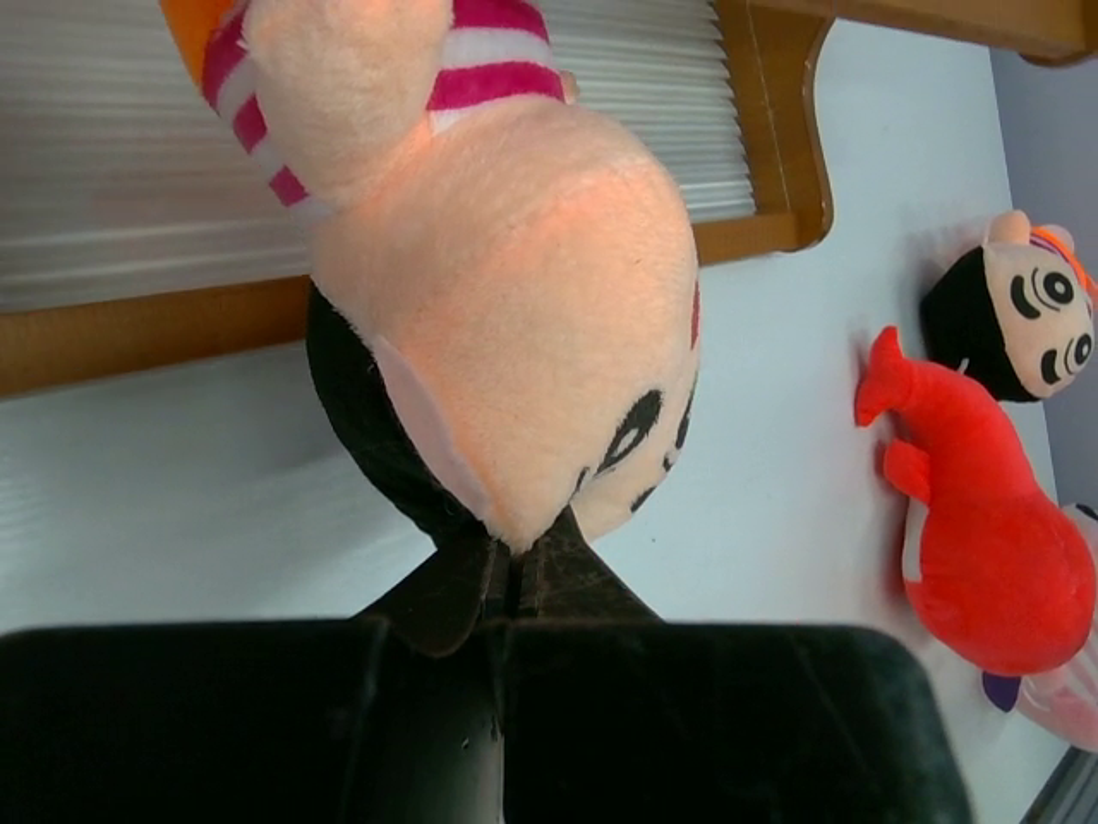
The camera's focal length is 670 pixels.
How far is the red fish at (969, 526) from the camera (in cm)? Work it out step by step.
Real size ~ 20.1 cm
Edges: (868, 365), (1056, 665)
Size in the image = sqrt((1056 - 868)**2 + (665 - 365)**2) = 354 px
Distance = focal length * real size / size in the image = 670 * 20.1 / 354 = 38.0 cm
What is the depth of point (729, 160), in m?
0.368
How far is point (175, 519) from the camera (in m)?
0.204
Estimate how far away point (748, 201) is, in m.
0.376
